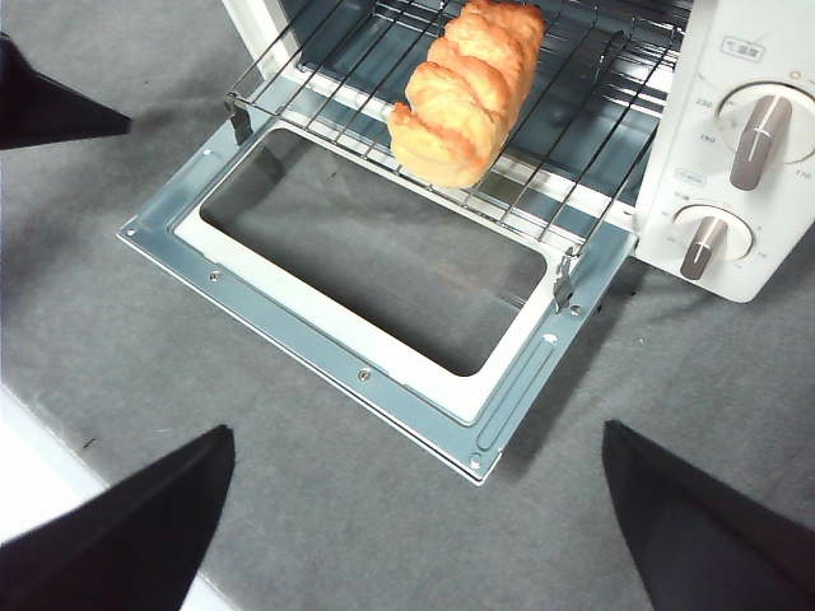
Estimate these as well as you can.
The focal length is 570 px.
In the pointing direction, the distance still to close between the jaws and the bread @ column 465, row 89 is 201 mm.
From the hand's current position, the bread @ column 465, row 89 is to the right.
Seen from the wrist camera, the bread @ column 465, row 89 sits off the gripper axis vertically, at 68 mm up.
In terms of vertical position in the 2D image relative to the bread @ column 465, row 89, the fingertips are further down.
